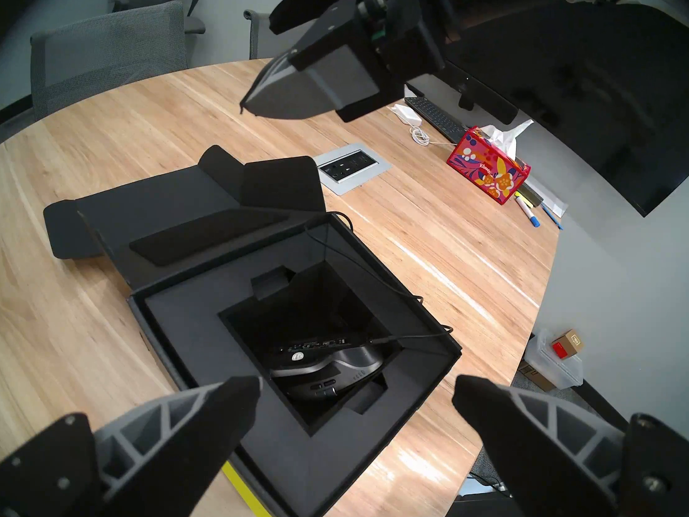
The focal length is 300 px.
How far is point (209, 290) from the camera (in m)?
0.248
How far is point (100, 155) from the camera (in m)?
0.450
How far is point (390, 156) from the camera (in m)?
0.810
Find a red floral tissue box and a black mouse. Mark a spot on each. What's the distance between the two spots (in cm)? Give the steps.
Red floral tissue box: at (487, 170), depth ≈ 88.0 cm
Black mouse: at (326, 373), depth ≈ 26.0 cm
Offset in the image plane ≈ 61.8 cm
Depth offset = 88.0 - 26.0 = 62.0 cm
Distance = √(offset in the image plane² + depth offset²) = √(61.8² + 62.0²) = 87.5 cm
